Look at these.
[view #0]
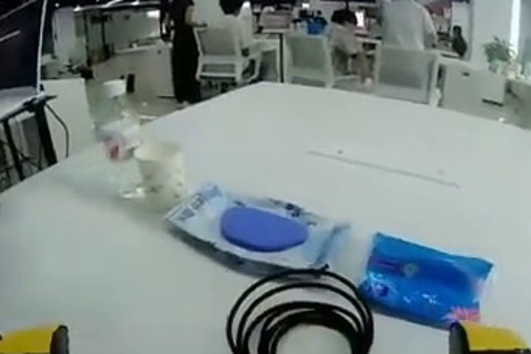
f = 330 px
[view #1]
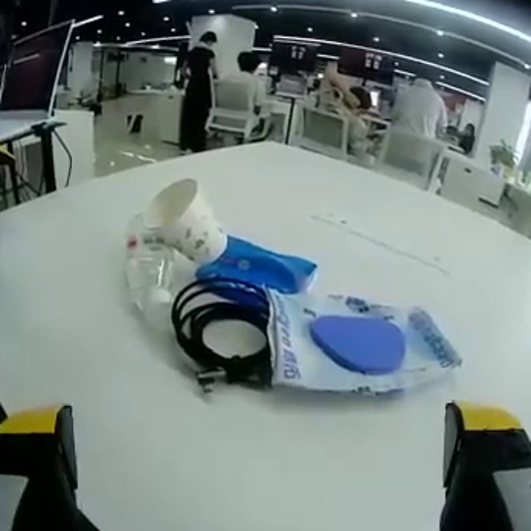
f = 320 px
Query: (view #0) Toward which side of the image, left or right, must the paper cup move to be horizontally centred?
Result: right
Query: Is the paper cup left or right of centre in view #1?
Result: left
